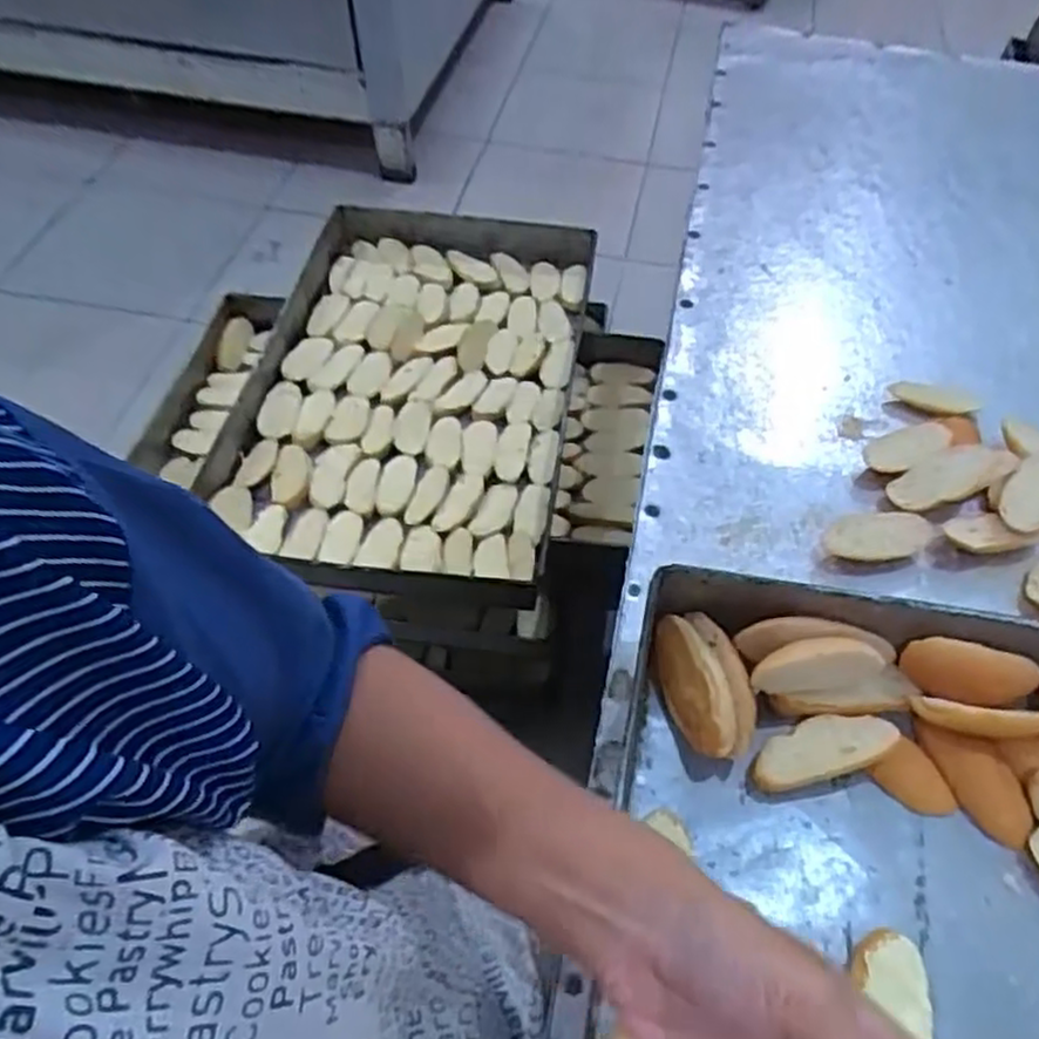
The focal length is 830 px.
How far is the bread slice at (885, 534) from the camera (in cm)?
58.0
